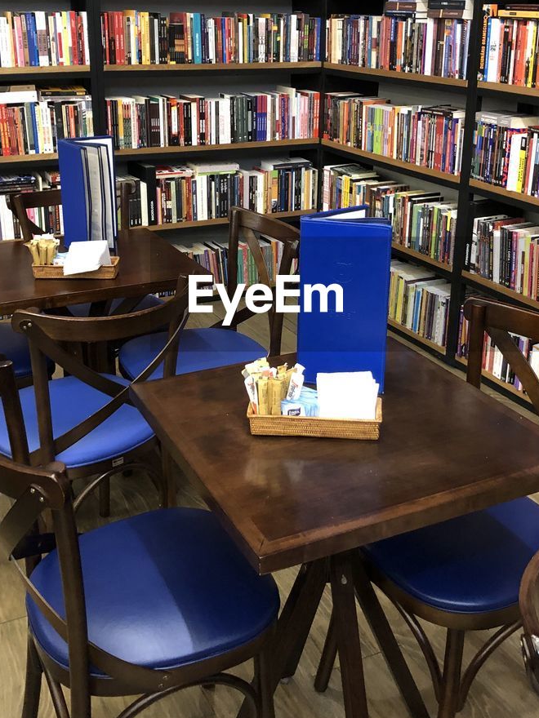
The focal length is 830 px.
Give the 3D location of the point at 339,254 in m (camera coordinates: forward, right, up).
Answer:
(1.49, 0.13, 0.19)

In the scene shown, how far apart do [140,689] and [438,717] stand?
593mm

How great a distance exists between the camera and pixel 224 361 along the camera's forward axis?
250 cm

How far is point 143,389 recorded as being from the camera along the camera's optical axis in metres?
1.66

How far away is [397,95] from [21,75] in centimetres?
178

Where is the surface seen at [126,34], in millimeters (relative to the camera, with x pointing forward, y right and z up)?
(3601, -637, 1448)

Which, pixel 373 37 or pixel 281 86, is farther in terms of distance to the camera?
pixel 281 86

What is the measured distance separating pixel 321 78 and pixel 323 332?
283 centimetres

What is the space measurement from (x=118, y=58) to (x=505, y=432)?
2803 mm

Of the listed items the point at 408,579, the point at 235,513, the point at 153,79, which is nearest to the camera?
the point at 235,513

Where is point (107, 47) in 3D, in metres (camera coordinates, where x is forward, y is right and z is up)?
(3.58, -0.72, 1.38)

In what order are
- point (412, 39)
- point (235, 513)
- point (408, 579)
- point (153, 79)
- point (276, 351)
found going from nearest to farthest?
point (235, 513)
point (408, 579)
point (276, 351)
point (412, 39)
point (153, 79)

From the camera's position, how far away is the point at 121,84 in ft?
12.9

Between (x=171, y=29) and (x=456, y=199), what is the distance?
1505 millimetres

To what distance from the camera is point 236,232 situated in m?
2.78

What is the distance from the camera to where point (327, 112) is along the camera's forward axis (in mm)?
4098

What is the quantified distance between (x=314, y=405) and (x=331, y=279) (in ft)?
0.76

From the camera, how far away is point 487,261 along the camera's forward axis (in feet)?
10.6

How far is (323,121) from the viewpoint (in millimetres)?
4141

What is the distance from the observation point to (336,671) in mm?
1975

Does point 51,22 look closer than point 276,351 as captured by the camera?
No

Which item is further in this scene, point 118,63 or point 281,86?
point 281,86

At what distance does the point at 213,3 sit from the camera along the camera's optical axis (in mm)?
4016
